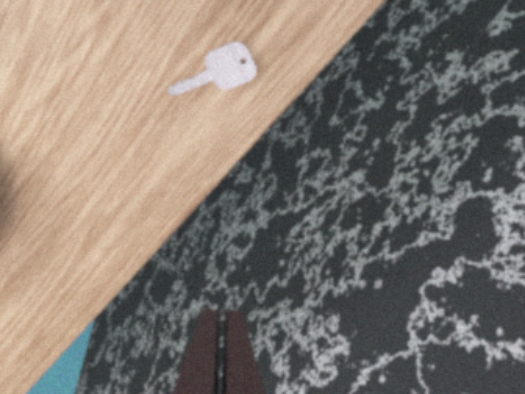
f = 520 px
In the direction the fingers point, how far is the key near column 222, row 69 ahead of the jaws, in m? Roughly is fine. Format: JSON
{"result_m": 0.21}
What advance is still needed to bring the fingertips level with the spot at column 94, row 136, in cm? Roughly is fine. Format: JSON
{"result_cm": 21}
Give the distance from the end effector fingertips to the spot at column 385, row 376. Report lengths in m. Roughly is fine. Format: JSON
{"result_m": 0.43}
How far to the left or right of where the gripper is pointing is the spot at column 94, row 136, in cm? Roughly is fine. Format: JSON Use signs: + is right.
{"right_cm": -9}
